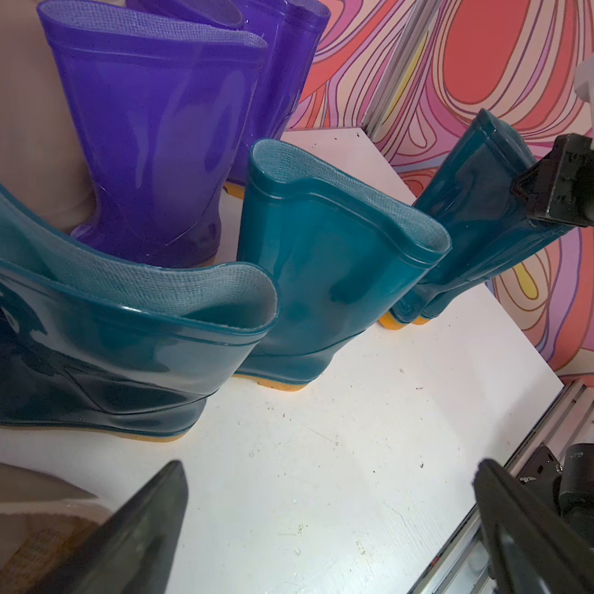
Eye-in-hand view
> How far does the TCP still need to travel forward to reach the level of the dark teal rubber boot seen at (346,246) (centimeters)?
Around 18.3 centimeters
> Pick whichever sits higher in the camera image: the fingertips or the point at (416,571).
The fingertips
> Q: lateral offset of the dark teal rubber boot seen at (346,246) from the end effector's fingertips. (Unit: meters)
0.013 meters to the right
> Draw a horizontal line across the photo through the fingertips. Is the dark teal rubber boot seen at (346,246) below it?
No
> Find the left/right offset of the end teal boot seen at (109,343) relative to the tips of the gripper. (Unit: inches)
4.2 inches to the left
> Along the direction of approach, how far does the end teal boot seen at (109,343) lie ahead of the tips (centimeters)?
Around 6.9 centimeters
